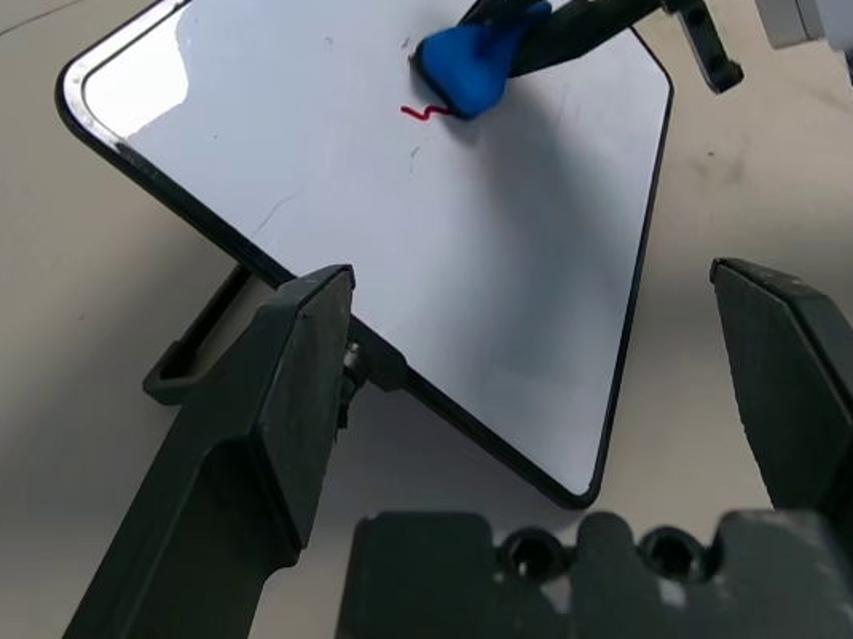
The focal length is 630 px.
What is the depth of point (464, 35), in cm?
23.8
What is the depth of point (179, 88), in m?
0.166
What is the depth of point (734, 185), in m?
0.347
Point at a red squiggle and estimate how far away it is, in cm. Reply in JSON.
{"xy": [431, 109], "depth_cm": 23.5}
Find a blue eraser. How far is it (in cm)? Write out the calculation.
Position in the image: (463, 61)
Endpoints: (479, 24), (500, 100)
Apparent size = √((500 - 479)² + (100 - 24)²) = 79 px
Physical size ≈ 3.0 cm
Distance = focal length · physical size / apparent size = 630 · 3.0 / 79 = 23.9 cm
